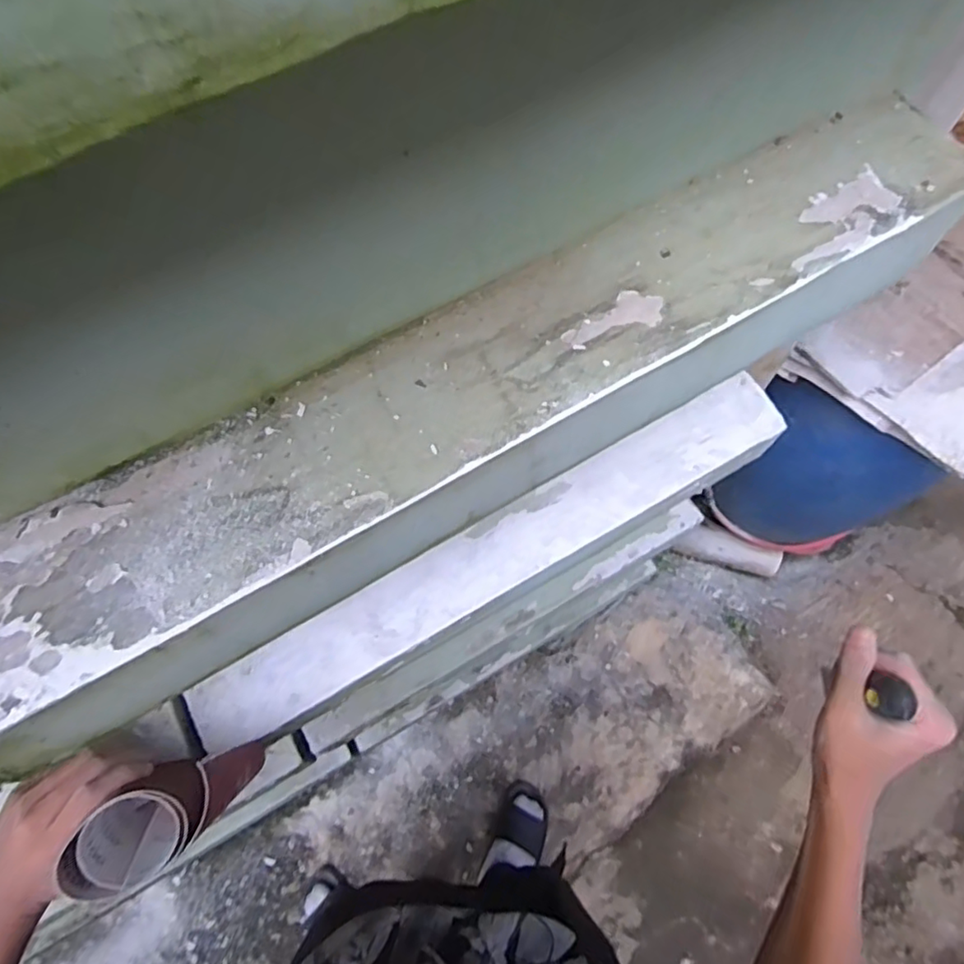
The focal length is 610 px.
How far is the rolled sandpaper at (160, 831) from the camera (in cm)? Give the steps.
Edge pixels: (69, 898), (257, 742)
Actual size ≈ 17.7 cm
Apparent size = √((257 − 69)² + (898 − 742)²) = 244 px
Depth = focal length × actual size ÷ apparent size = 610 × 17.7 ÷ 244 = 44.2 cm
